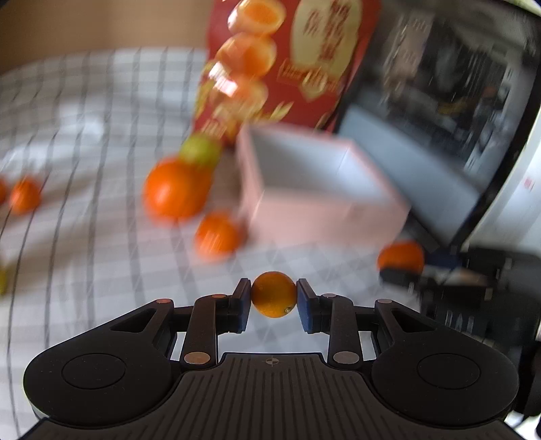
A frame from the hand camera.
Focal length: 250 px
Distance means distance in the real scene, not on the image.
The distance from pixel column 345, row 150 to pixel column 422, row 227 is 0.19m.
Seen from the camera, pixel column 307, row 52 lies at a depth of 0.32m.
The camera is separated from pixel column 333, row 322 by 0.08m.
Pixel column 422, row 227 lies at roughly 0.33m from the camera.
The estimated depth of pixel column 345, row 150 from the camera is 0.42m.
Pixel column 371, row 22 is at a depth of 0.31m.
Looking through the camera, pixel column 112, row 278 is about 0.19m away.
